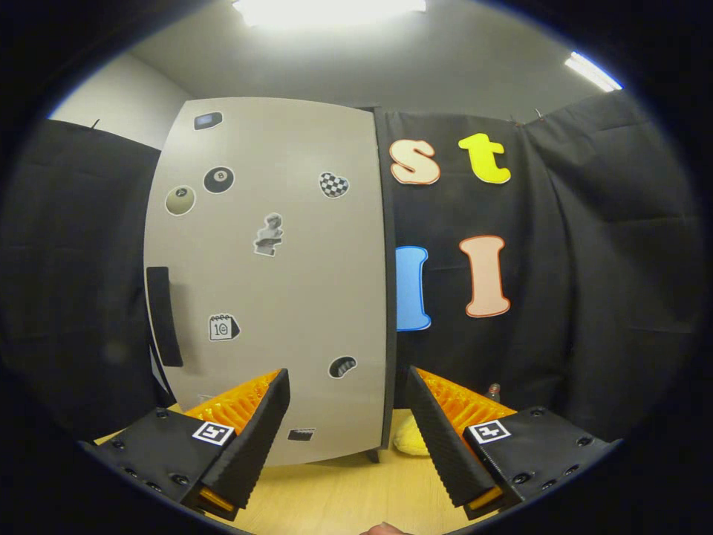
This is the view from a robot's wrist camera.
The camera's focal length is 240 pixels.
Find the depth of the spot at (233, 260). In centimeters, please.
I'd say 27 cm.
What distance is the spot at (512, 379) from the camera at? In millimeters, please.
688 mm or so.
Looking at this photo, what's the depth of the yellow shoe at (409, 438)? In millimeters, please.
Looks like 412 mm.
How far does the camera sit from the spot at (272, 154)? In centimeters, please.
Roughly 30 cm from the viewpoint.
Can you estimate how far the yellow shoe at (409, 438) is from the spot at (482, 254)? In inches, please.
Roughly 27 in in a straight line.
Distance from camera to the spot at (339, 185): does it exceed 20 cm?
yes
